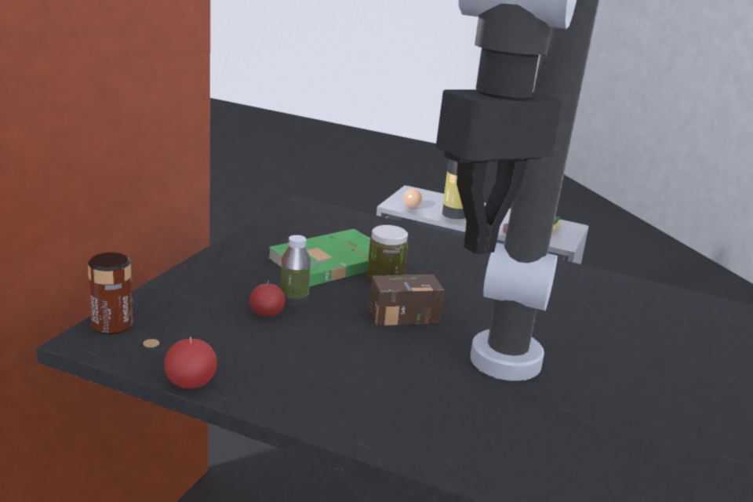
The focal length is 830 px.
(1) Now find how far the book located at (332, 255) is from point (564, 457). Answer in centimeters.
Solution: 68 centimeters.
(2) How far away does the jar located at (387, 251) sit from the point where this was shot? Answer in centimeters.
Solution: 157 centimeters.
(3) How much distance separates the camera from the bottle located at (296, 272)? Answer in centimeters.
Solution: 148 centimeters.
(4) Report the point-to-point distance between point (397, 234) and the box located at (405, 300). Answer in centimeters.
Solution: 17 centimeters.
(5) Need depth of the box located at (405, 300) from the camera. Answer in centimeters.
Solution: 146 centimeters.
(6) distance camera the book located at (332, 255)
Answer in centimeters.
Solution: 167 centimeters.
